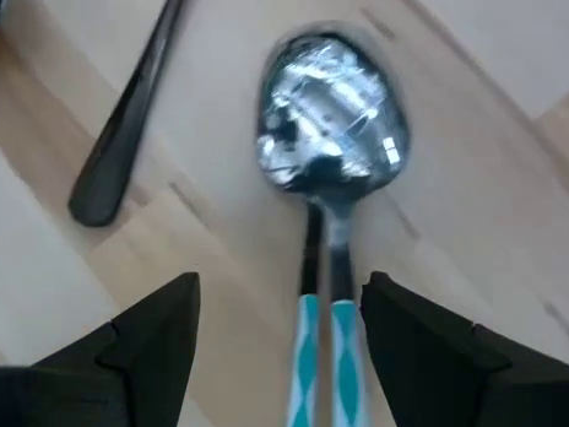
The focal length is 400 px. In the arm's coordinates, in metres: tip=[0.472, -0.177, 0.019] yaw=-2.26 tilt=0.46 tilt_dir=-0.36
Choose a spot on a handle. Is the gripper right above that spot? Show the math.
Handle: at (346, 366)
Spot straight below the gripper: (285, 286)
Error right in the picture ≈ 0.018 m
Error up in the picture ≈ -0.022 m
Picture right, in the arm's axes = (cos(yaw), sin(yaw)) = (cos(-2.26), sin(-2.26)) = (-0.636, -0.772)
Picture up, in the arm's axes = (-sin(yaw), cos(yaw)) = (0.772, -0.636)
Move = error right × picture right + error up × picture up = 0.018 × (-0.636, -0.772) + (-0.022) × (0.772, -0.636) = (-0.028, 0.000) m
Target = tip + move = (0.472, -0.177) + (-0.028, 0.000) = (0.444, -0.177) m
Length of the move = √((-0.028)² + 0.000²) = 0.028 m
Lined up (within 0.02 m)? 0.028 ≥ 0.02, so no
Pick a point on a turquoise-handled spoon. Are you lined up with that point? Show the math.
Turquoise-handled spoon: at (335, 112)
Spot straight below the gripper: (285, 286)
Error right in the picture ≈ 0.015 m
Error up in the picture ≈ 0.048 m
Picture right, in the arm's axes = (cos(yaw), sin(yaw)) = (cos(-2.26), sin(-2.26)) = (-0.636, -0.772)
Picture up, in the arm's axes = (-sin(yaw), cos(yaw)) = (0.772, -0.636)
Move = error right × picture right + error up × picture up = 0.015 × (-0.636, -0.772) + 0.048 × (0.772, -0.636) = (0.028, -0.042) m
Target = tip + move = (0.472, -0.177) + (0.028, -0.042) = (0.500, -0.219) m
Length of the move = √(0.028² + (-0.042)²) = 0.050 m
Lined up (within 0.02 m)? 0.050 ≥ 0.02, so no
